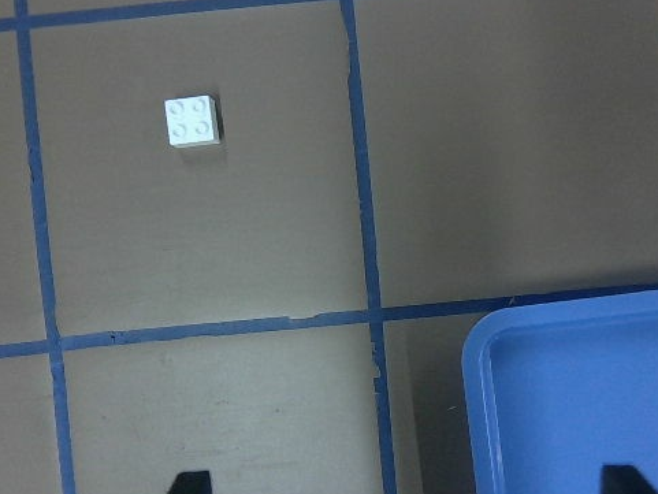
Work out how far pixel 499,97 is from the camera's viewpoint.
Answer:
Somewhere near 463 mm.
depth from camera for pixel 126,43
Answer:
Roughly 475 mm.
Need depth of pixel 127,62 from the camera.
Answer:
Around 475 mm.
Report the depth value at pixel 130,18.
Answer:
It's about 474 mm away.
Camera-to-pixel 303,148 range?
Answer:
About 470 mm from the camera.
